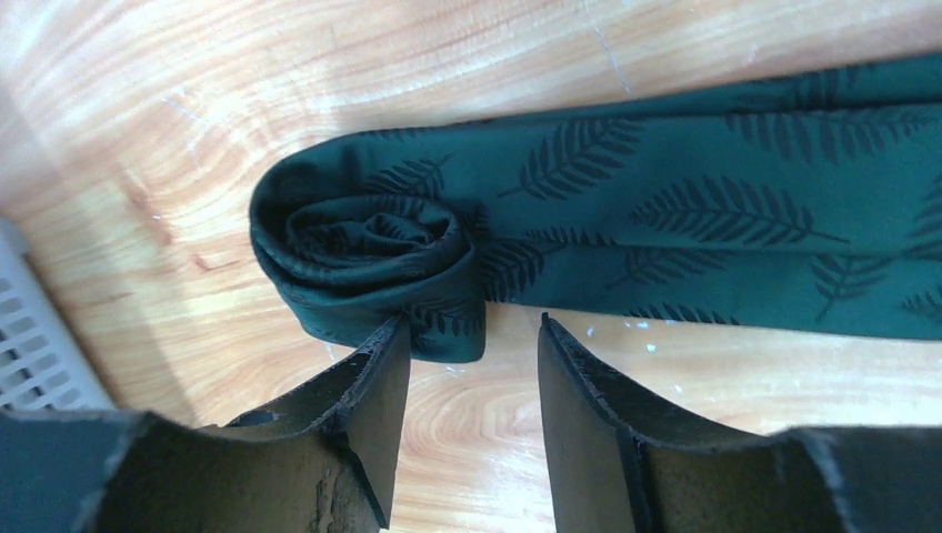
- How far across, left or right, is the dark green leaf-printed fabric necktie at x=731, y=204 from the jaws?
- Should be 0.058 meters right.
